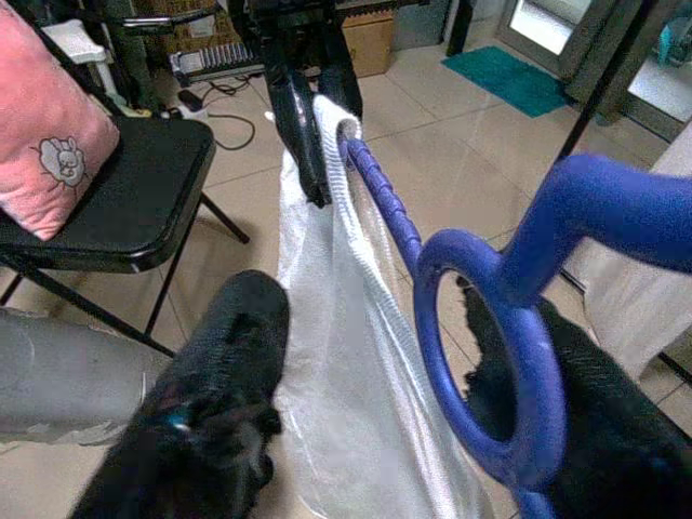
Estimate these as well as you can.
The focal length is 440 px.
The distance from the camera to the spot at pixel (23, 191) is 26.0 in.
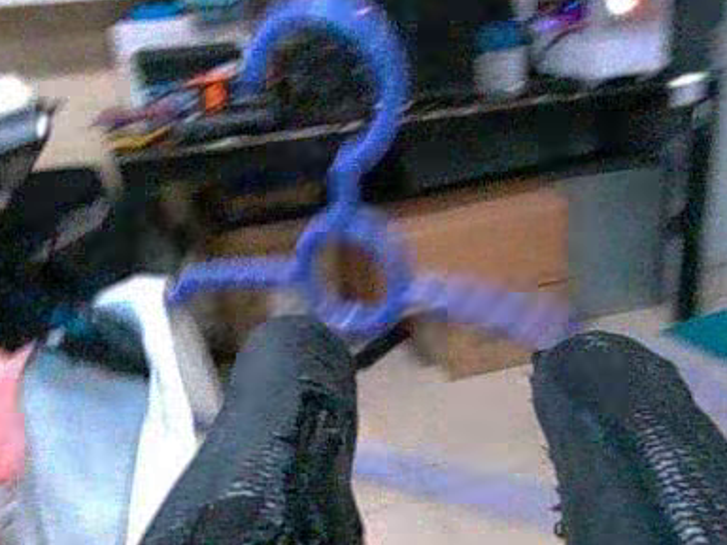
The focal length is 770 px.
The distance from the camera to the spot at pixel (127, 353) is 13.6 in.
